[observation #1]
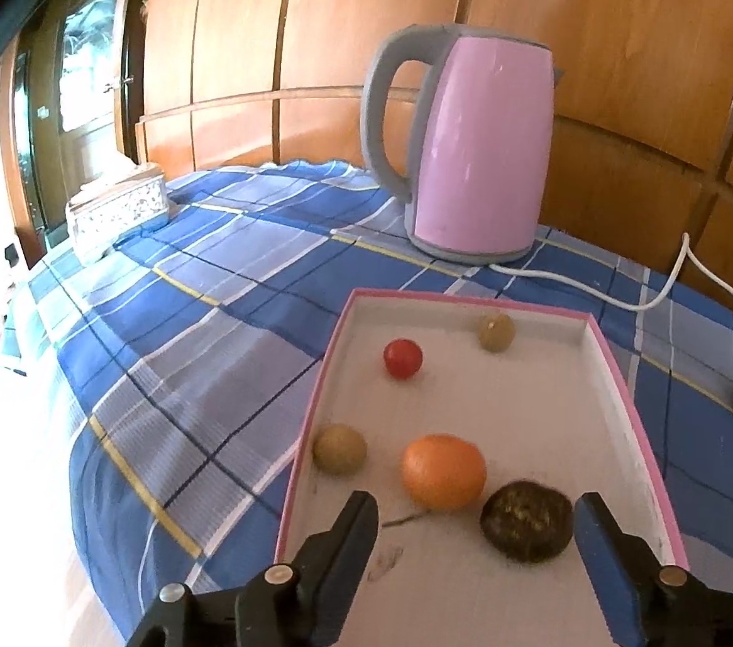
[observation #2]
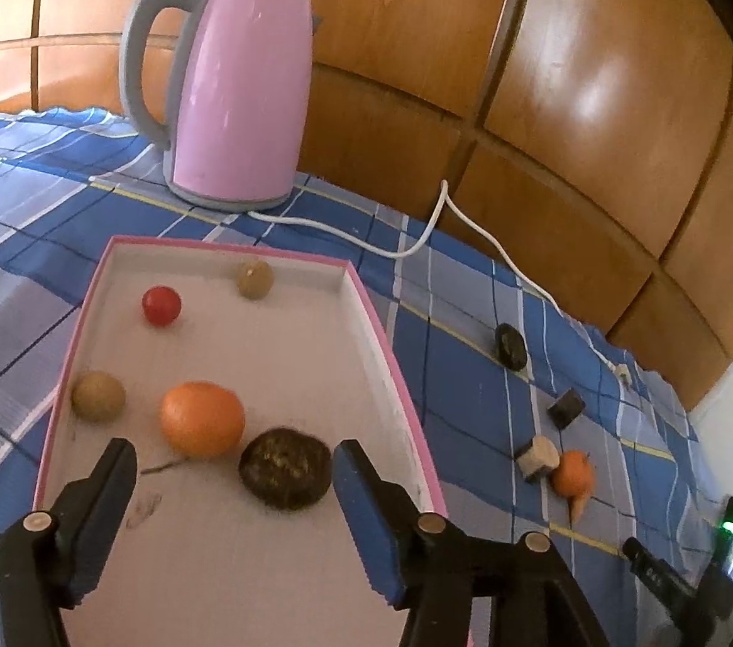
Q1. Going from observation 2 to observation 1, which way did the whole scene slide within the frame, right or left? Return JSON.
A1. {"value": "right"}

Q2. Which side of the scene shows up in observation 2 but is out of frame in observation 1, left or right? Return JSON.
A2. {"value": "right"}

